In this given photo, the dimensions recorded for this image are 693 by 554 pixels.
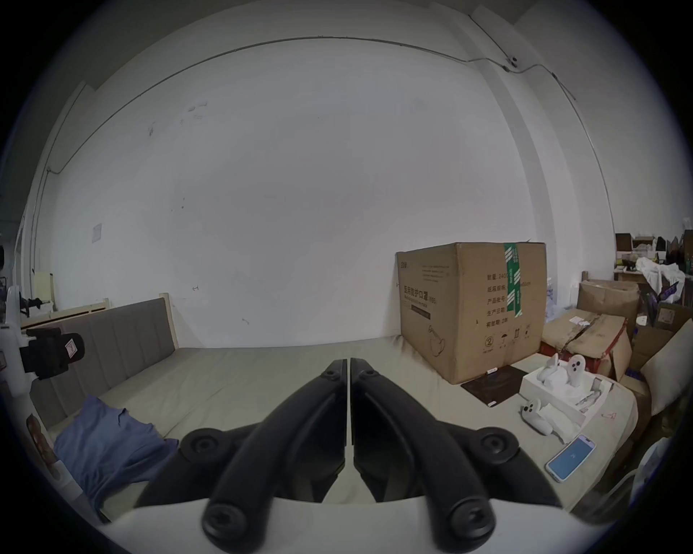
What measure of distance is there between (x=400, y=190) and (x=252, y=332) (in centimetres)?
122.8

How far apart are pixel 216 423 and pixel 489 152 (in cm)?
222.7

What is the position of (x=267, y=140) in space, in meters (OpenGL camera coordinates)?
(-0.500, 0.872, -1.059)

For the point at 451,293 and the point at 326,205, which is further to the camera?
the point at 326,205

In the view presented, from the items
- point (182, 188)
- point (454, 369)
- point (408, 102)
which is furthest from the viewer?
point (408, 102)

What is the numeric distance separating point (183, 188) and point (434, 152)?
1.718 metres

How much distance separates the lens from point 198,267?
1.058 metres

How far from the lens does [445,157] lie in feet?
3.780

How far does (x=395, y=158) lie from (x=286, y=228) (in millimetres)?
809

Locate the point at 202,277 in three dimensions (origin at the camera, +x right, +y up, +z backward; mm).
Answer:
(-886, -3, -1065)

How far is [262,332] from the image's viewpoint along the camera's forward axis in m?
1.116

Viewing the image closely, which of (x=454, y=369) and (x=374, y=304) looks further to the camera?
(x=374, y=304)

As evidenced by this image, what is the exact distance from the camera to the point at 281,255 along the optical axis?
1.109 meters

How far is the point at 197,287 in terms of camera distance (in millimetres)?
1063

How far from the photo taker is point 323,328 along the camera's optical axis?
3.771 feet

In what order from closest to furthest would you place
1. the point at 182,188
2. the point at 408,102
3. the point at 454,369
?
the point at 454,369 < the point at 182,188 < the point at 408,102

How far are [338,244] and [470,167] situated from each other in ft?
3.662

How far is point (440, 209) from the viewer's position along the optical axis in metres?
1.169

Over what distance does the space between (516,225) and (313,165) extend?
156.0 cm

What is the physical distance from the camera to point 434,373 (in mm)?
694

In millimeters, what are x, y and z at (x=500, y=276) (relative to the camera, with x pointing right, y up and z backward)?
(537, 3, -584)

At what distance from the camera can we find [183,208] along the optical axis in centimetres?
102.3

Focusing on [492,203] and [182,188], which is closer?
[182,188]
